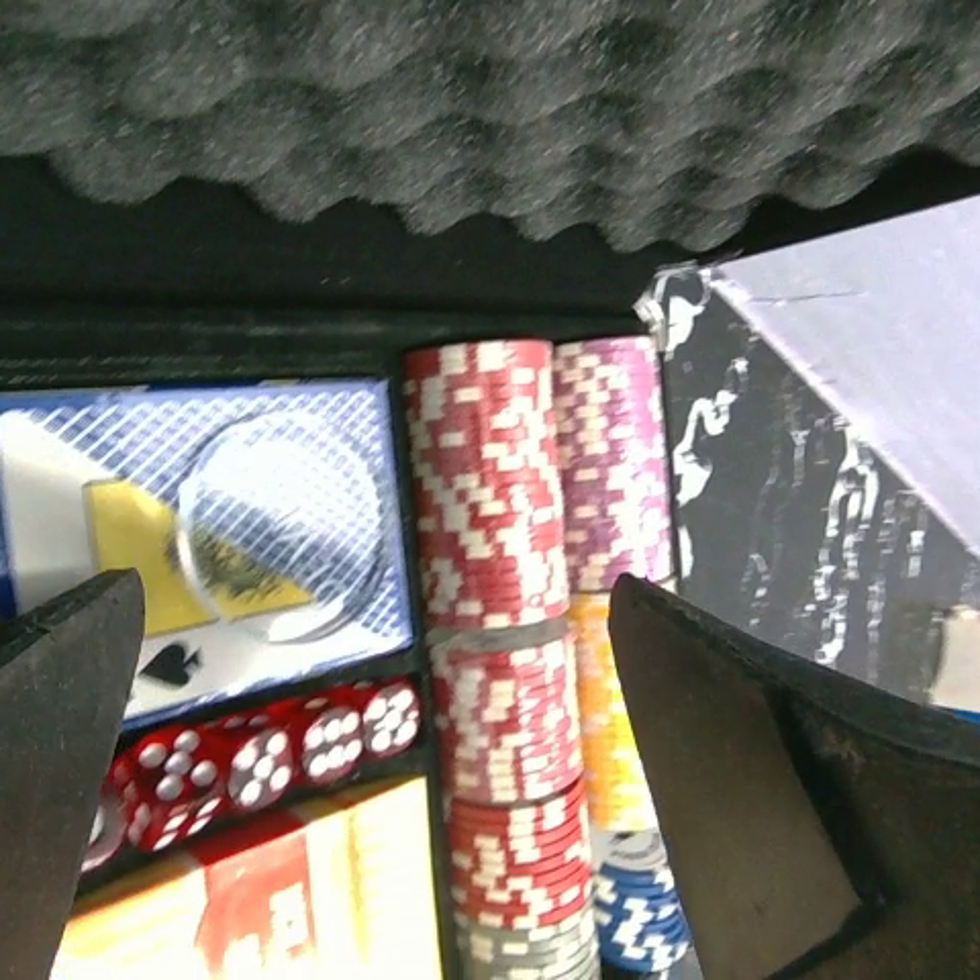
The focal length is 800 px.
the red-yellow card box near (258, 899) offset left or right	left: 1in
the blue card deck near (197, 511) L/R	left
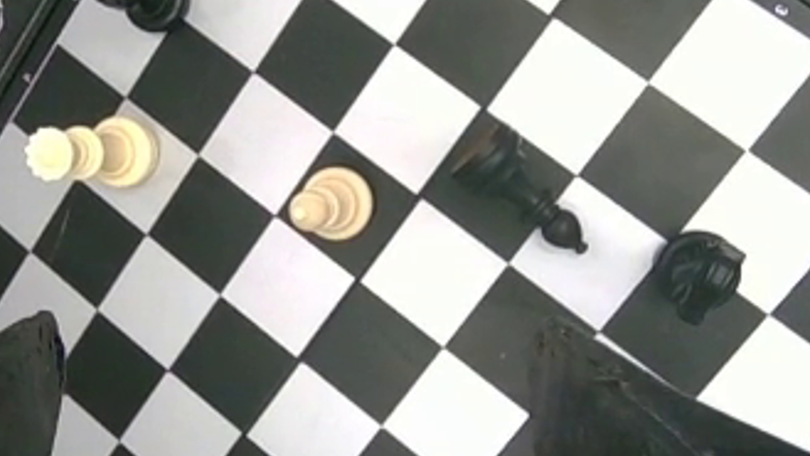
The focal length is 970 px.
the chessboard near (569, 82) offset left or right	right: 3in
